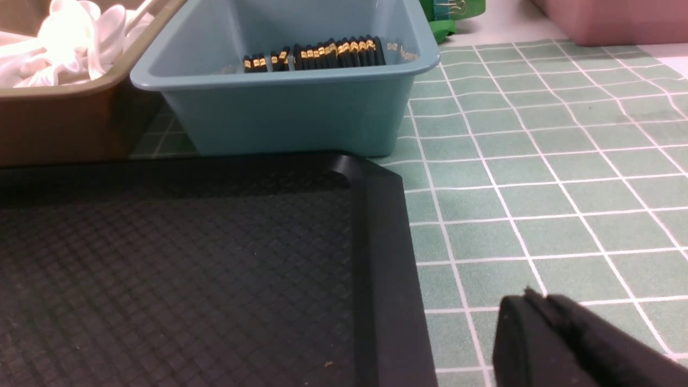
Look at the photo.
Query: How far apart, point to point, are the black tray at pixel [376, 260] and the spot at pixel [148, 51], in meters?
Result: 0.268
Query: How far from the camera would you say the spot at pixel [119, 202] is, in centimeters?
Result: 39.3
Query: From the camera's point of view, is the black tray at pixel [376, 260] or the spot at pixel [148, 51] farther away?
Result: spot at pixel [148, 51]
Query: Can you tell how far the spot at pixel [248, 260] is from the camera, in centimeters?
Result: 33.1
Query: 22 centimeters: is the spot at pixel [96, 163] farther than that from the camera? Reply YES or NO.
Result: YES.
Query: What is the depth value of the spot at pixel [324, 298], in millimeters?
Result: 301
